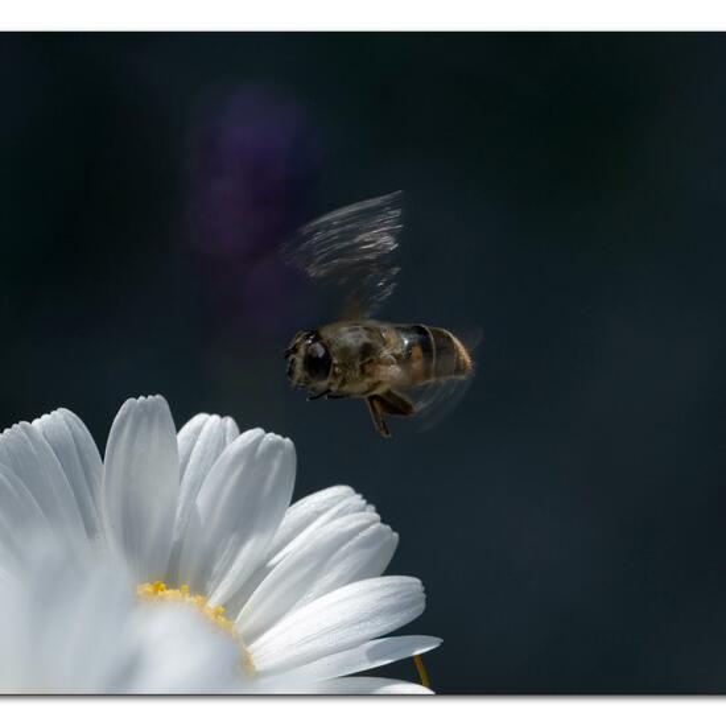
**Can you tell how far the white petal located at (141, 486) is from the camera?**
The depth is 0.148 m.

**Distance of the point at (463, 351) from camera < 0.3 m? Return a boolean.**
True

